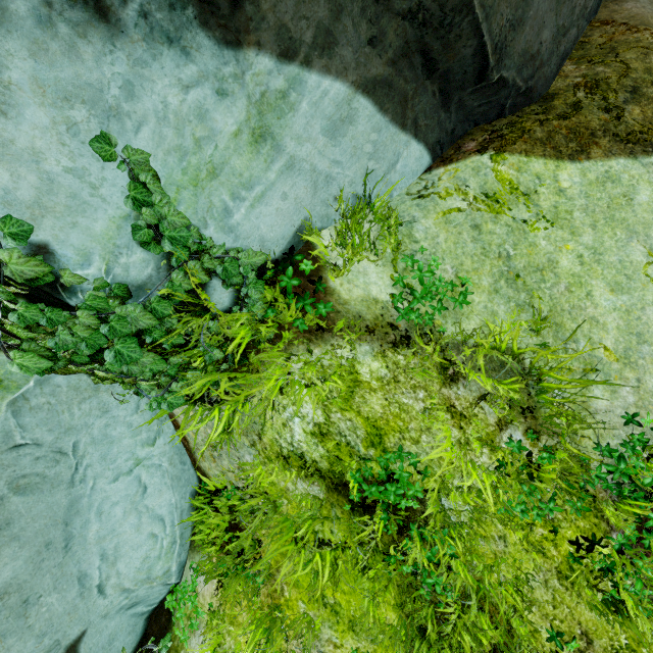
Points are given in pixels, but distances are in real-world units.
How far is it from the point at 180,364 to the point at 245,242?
0.99 meters

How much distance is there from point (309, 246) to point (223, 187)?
30.2 inches

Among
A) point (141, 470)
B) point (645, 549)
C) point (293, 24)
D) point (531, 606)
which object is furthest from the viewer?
point (141, 470)

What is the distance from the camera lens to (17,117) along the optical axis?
1.59 m

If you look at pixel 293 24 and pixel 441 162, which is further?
pixel 441 162

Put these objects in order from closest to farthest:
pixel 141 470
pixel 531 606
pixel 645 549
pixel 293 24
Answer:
pixel 293 24, pixel 645 549, pixel 531 606, pixel 141 470

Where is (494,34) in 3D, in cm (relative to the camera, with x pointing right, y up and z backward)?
(111, 193, -215)

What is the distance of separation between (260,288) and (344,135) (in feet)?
4.01

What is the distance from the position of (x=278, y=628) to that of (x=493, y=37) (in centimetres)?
472

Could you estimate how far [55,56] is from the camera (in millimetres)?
1612

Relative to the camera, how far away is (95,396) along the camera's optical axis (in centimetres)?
265

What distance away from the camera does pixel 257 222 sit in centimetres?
231

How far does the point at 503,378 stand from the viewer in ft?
7.99

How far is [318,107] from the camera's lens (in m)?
2.10

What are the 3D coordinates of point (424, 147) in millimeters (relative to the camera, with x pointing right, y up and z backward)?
(809, 1471, -2682)

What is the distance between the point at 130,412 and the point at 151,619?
228cm

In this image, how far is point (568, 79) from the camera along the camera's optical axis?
9.17ft

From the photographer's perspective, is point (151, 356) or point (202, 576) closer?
point (151, 356)

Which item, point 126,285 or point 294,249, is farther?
point 294,249

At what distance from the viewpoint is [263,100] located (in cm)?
205

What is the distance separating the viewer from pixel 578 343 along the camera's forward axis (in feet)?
7.66

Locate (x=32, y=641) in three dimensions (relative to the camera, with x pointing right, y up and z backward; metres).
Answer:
(-2.13, -2.28, -2.37)

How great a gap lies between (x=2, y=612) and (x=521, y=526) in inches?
144
